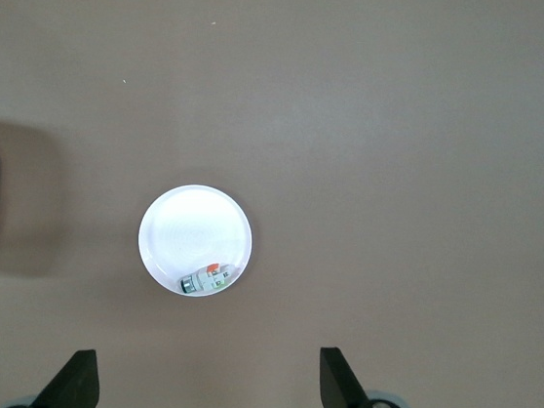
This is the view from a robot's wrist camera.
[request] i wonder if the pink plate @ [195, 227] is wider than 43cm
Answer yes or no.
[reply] No
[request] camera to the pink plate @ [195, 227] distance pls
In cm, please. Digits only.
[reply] 62.2
